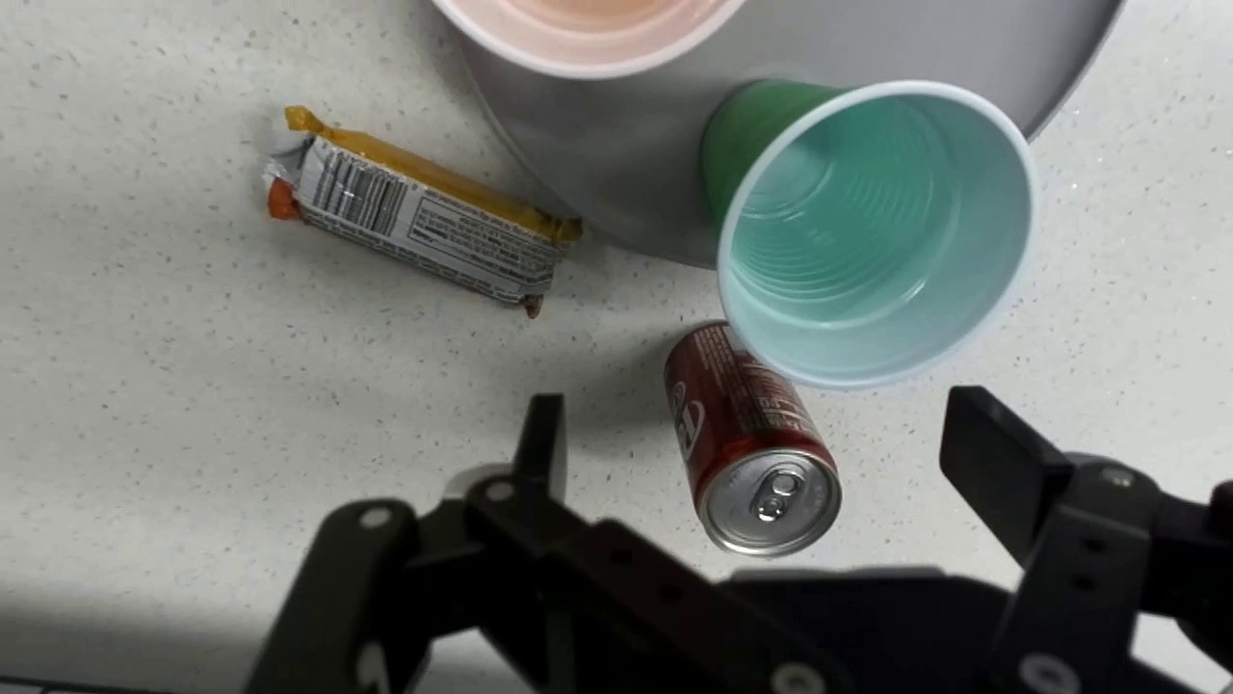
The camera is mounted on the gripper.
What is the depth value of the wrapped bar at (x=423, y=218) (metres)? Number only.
0.283
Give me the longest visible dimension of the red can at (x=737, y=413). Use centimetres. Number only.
11.0
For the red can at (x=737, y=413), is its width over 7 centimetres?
nope
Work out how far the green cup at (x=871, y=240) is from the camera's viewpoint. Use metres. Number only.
0.262
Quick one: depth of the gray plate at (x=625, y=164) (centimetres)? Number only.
29.9
